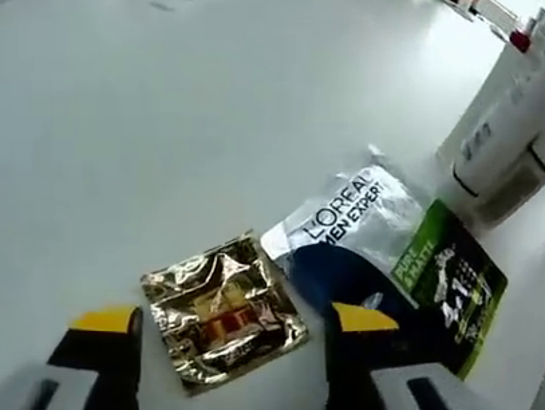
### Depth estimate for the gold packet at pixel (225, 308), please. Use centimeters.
Estimated at 12.5 centimeters.

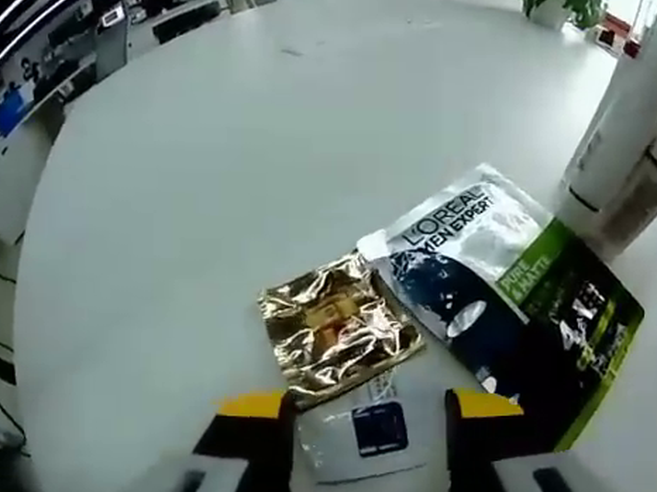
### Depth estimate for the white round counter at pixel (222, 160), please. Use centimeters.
Estimated at 22.0 centimeters.

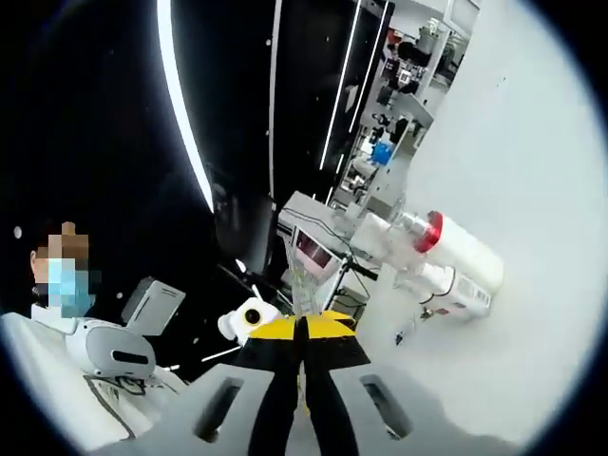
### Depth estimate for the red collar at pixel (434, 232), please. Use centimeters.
Estimated at 15.4 centimeters.

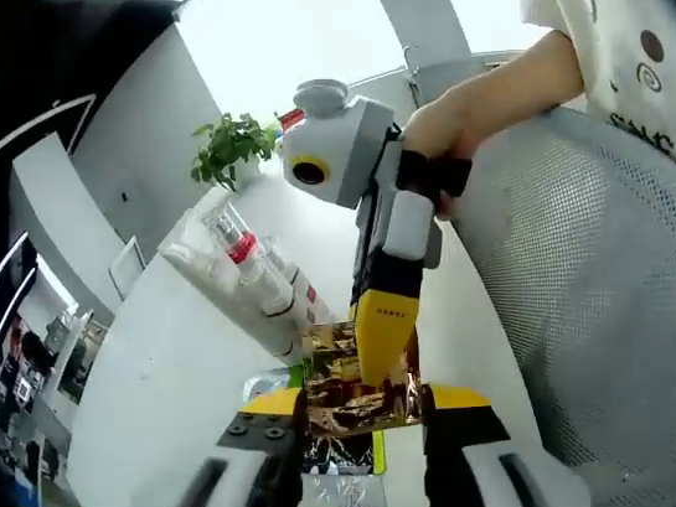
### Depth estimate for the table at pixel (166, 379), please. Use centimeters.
Estimated at 33.8 centimeters.

